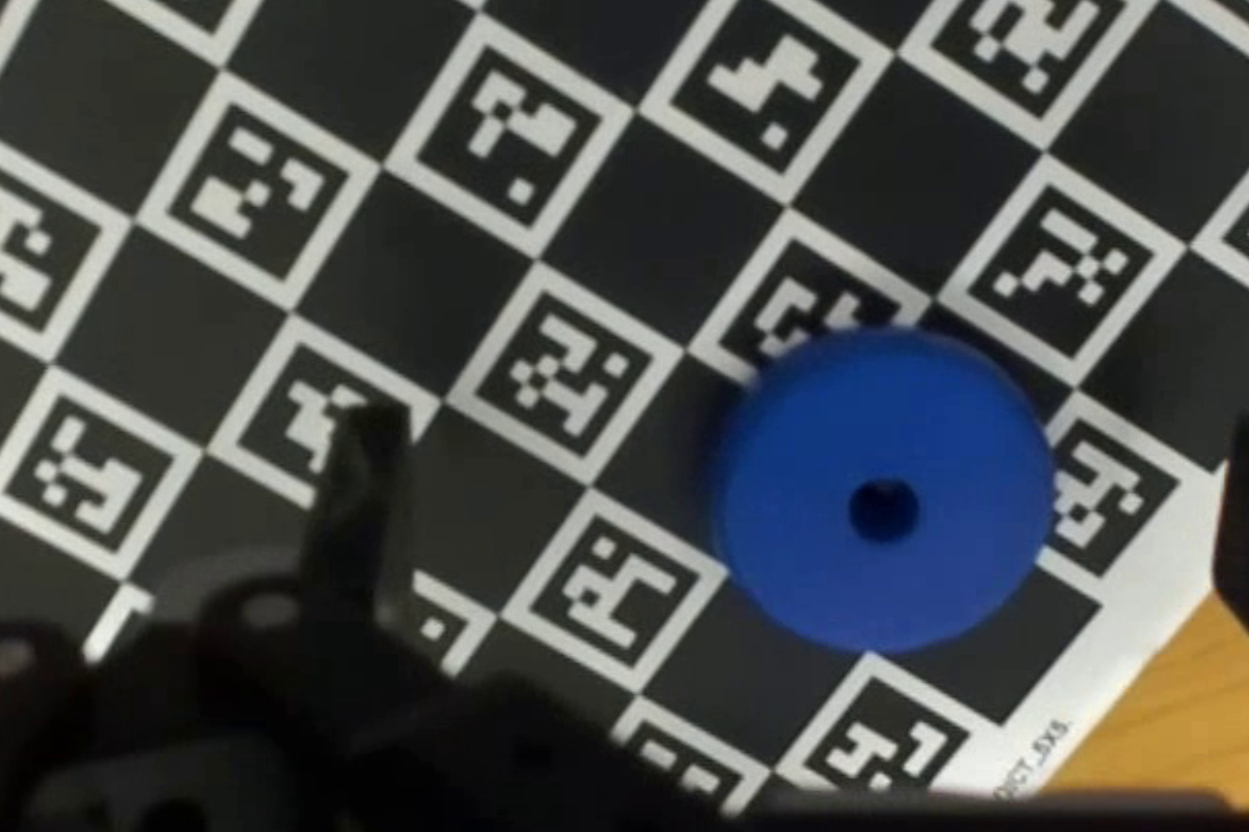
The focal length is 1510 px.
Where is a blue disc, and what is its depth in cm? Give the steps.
Pixel: (884, 461)
Opposite edges: (713, 491), (1051, 491)
Apparent size = 1051 − 713 = 338 px
Real size ≈ 3.7 cm
Distance = focal length × real size ÷ apparent size = 1510 × 3.7 ÷ 338 = 16.5 cm
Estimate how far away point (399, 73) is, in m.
0.162
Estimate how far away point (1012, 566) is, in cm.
16.8
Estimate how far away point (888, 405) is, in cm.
16.2
